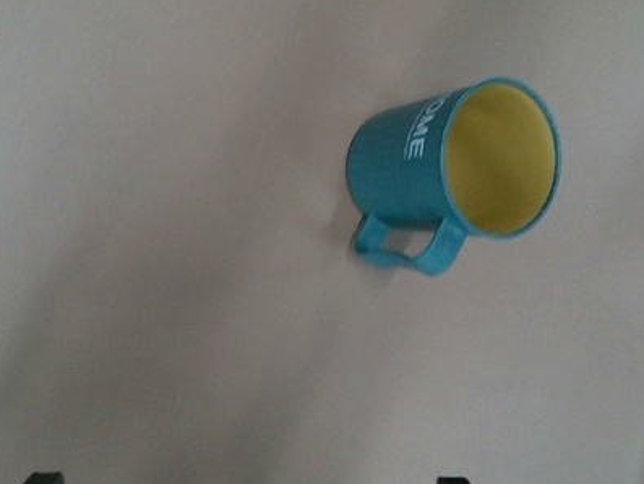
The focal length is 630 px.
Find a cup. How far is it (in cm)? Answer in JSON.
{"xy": [498, 153], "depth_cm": 35.2}
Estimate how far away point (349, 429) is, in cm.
39.2
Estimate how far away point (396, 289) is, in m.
0.403
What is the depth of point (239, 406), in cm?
35.8
